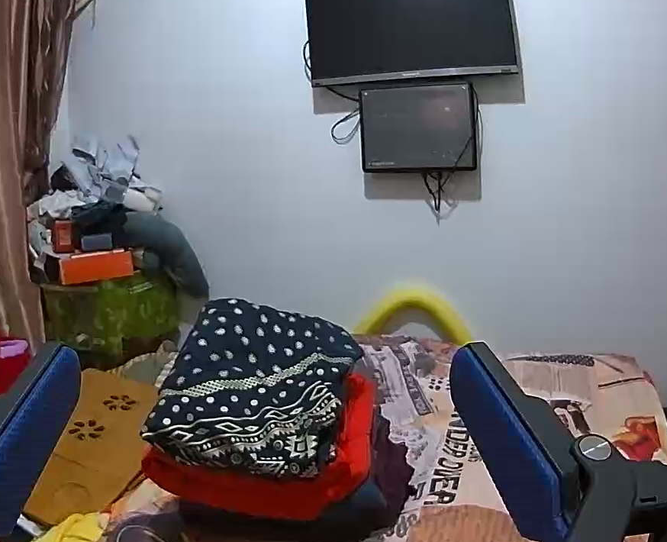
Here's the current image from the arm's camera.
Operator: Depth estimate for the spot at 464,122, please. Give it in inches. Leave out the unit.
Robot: 54.8
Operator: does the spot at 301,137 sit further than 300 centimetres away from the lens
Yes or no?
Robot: No
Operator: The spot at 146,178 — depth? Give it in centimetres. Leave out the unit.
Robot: 187.9
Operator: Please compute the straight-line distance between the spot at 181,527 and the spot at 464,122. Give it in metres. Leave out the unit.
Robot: 1.340
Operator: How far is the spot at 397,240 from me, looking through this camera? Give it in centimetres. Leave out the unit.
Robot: 160.5
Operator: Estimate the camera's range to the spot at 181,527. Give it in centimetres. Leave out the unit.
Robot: 46.8
